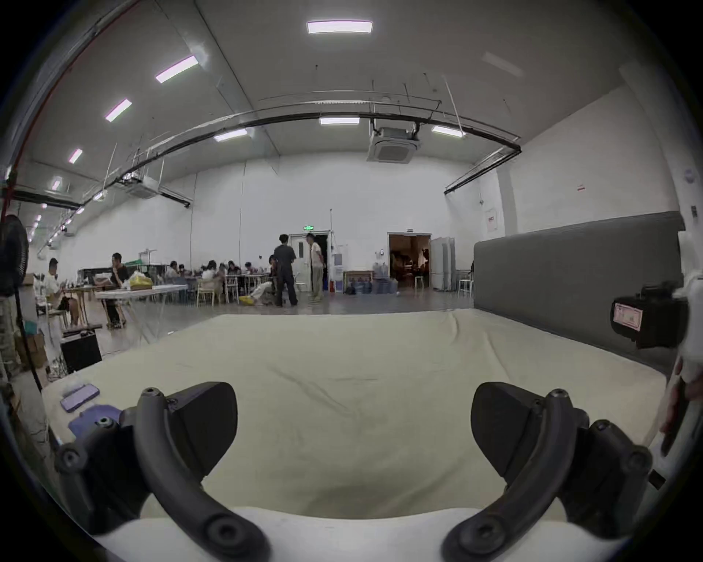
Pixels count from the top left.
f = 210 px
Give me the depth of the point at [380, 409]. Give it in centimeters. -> 41.5 cm.
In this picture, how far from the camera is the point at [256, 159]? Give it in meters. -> 6.718 m.
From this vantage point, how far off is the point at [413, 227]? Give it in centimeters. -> 717.9 cm.
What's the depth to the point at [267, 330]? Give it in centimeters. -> 105.4 cm.
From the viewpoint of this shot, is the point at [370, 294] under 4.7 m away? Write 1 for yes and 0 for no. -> 0
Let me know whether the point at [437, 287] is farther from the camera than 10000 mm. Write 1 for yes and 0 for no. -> 0
